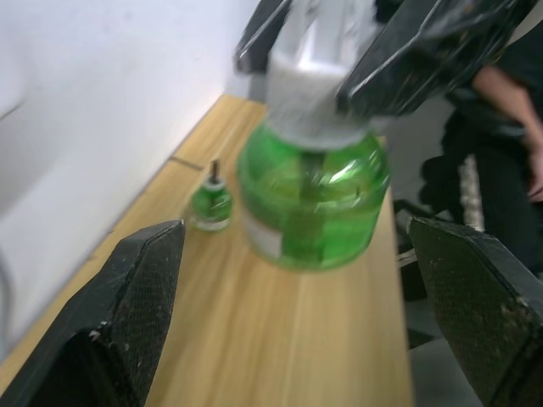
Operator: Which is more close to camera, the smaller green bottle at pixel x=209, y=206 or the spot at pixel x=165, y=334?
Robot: The spot at pixel x=165, y=334, by the look of it.
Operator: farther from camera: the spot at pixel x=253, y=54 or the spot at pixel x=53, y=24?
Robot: The spot at pixel x=53, y=24.
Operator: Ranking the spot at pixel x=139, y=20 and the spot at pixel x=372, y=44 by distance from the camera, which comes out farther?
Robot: The spot at pixel x=139, y=20 sits farther back.
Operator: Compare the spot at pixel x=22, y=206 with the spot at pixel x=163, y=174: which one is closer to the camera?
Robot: The spot at pixel x=22, y=206 is closer.
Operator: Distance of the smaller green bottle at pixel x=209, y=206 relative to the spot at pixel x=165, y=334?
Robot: Around 25.9 cm.
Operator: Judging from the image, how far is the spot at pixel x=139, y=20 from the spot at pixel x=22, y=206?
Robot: 17.2 cm
